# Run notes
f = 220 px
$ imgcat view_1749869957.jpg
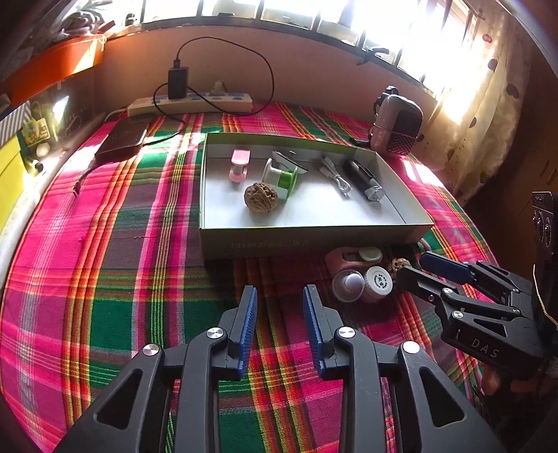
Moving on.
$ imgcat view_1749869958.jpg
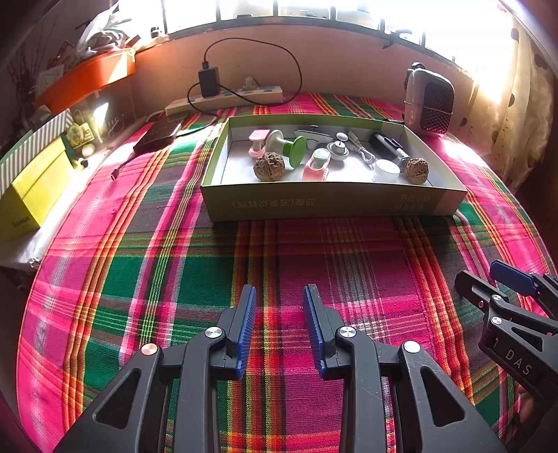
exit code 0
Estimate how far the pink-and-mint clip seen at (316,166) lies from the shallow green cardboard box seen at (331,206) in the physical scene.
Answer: 0.050 m
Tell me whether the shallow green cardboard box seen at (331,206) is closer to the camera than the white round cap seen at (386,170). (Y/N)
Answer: Y
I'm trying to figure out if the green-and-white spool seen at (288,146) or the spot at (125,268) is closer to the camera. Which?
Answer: the spot at (125,268)
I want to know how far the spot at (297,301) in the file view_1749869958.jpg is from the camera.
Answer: 0.126 m
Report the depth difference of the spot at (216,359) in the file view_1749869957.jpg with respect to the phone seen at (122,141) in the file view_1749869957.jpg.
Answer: -0.154 m
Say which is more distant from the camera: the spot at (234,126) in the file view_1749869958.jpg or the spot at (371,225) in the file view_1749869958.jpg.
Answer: the spot at (234,126) in the file view_1749869958.jpg
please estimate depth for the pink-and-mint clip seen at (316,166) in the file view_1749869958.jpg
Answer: 0.186 m
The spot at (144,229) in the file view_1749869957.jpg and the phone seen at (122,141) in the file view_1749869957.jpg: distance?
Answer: 0.173 m
